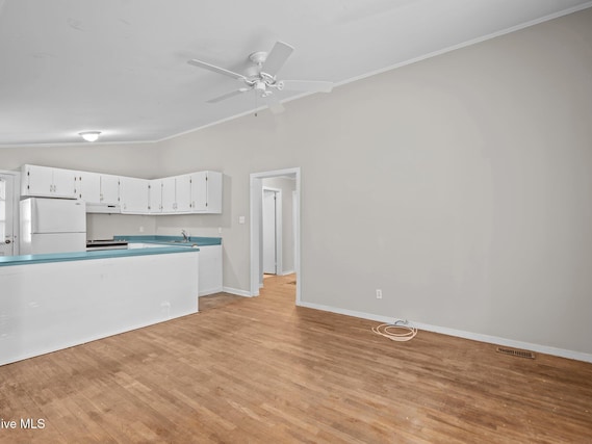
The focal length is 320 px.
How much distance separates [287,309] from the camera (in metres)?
4.65

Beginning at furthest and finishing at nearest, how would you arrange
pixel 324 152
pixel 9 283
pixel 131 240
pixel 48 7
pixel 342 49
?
pixel 131 240 → pixel 324 152 → pixel 342 49 → pixel 9 283 → pixel 48 7

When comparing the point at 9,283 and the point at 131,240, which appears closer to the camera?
the point at 9,283

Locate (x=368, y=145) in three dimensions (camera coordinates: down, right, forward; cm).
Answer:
(-98, 92, 418)

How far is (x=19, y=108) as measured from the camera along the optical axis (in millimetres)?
3840

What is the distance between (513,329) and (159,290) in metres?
3.90

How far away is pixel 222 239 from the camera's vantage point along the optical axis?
5.86 metres

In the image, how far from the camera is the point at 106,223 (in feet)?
20.9

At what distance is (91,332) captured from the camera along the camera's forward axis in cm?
332

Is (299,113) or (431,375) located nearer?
(431,375)

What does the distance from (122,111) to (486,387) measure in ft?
17.3

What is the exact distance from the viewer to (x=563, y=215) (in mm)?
3066

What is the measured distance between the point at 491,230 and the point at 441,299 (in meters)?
0.91

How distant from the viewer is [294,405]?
2.20 meters

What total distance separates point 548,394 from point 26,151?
758cm

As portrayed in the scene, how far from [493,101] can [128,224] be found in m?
6.60

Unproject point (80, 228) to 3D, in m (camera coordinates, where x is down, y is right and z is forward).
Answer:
(0.11, -3.74, 5.47)

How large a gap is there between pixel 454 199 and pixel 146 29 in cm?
340

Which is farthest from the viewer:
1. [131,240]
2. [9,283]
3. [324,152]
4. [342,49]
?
[131,240]

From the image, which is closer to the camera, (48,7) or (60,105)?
(48,7)

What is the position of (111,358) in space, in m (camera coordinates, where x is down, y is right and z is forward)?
(1.25, -1.70, 2.92)

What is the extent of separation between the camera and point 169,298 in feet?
13.4

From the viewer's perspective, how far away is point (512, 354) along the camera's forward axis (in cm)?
312
